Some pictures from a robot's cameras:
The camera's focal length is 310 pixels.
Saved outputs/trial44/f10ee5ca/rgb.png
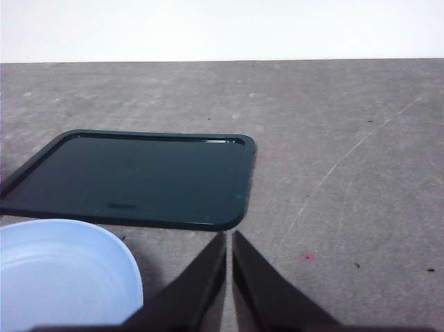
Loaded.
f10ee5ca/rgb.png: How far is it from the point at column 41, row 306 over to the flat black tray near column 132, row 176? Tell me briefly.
Just about 15.1 cm.
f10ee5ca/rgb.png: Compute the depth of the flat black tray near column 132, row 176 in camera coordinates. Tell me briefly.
It's about 34.5 cm away.
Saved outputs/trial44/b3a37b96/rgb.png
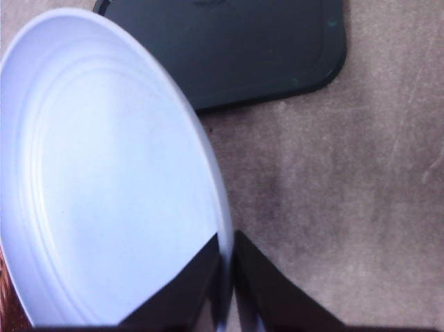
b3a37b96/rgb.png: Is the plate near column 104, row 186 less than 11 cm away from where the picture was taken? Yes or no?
No
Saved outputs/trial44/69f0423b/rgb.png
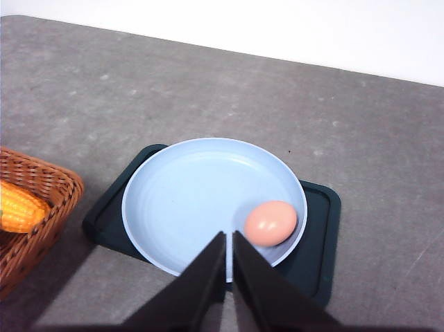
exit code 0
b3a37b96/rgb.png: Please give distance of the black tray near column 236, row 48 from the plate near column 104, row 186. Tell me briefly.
I get 14.2 cm.
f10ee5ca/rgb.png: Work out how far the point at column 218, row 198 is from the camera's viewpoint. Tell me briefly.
Somewhere near 31.1 cm.
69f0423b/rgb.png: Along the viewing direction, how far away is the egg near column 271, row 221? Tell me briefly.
I'd say 31.0 cm.
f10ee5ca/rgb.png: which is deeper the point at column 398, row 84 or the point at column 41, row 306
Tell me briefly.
The point at column 398, row 84 is the farther one.
